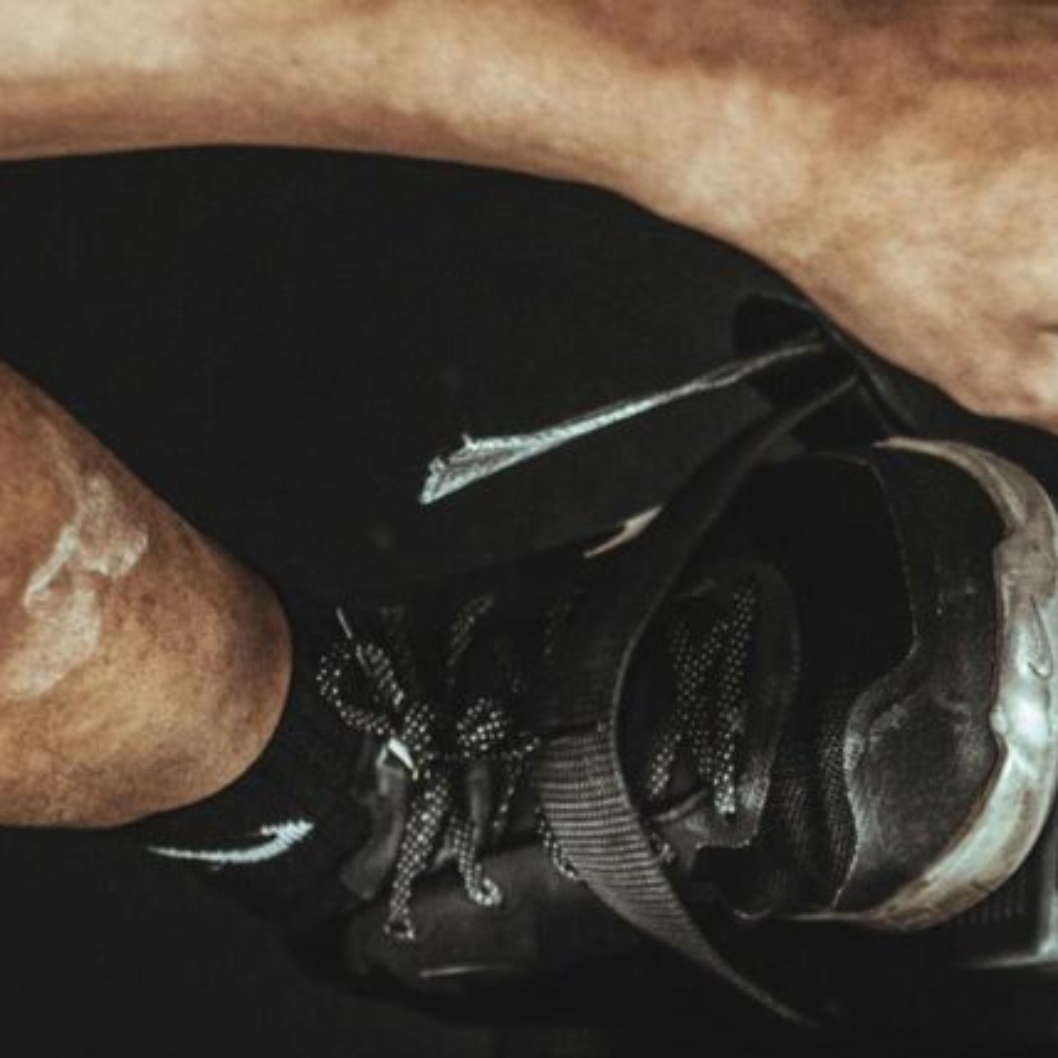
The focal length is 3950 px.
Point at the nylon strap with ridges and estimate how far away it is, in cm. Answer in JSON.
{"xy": [599, 685], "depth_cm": 94.1}
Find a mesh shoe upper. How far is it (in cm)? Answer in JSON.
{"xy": [732, 720], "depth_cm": 97.6}
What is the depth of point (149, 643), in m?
0.905
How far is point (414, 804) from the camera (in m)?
1.028
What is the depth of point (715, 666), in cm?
98.0
